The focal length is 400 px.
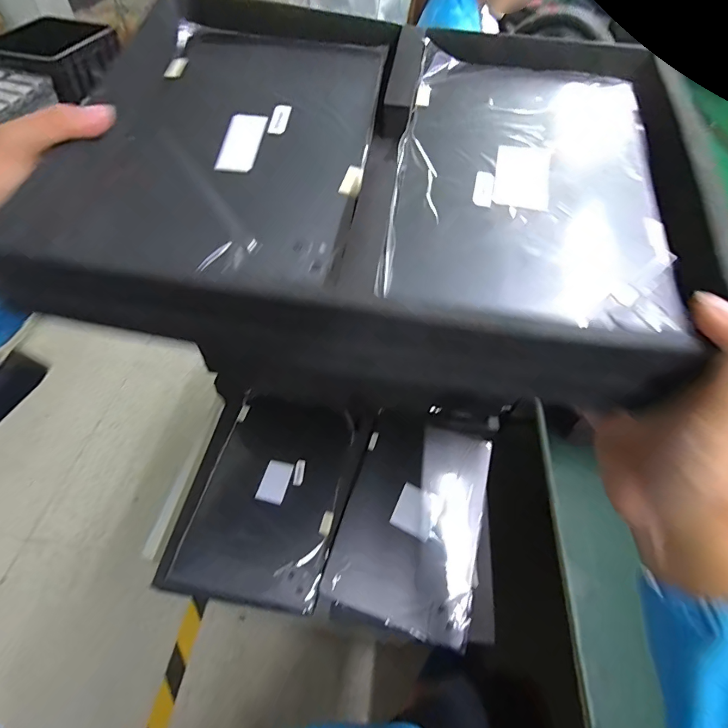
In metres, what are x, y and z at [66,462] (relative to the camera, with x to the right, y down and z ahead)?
(-0.843, 0.280, 1.139)

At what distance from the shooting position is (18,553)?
98.9cm

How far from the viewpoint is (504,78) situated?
0.329 meters

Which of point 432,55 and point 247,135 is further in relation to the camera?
point 432,55

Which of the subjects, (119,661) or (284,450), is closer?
(284,450)

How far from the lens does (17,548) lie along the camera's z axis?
994 mm

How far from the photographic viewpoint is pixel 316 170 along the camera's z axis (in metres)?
0.284

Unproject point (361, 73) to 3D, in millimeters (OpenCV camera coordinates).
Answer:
(-2, -239, 331)

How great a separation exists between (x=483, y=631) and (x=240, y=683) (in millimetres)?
729

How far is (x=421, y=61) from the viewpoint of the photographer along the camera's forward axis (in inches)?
12.65

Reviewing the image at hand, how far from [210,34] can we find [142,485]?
1.116m

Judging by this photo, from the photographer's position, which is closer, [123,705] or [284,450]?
[284,450]

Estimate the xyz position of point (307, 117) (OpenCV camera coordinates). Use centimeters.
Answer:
(-4.3, -18.8, 30.8)

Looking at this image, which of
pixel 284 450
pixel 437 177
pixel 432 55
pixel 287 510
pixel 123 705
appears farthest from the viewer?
pixel 123 705

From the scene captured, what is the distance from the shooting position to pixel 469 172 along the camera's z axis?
0.924 feet

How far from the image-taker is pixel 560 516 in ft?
1.569

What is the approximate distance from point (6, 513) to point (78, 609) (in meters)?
0.327

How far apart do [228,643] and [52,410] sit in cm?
83.7

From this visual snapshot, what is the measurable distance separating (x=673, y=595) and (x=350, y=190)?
0.303 metres

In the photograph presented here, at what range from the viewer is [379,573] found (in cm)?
46.6

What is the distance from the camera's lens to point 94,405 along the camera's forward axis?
124.2 cm

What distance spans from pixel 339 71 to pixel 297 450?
1.423 ft

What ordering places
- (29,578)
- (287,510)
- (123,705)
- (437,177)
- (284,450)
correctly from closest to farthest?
(437,177) < (287,510) < (284,450) < (123,705) < (29,578)
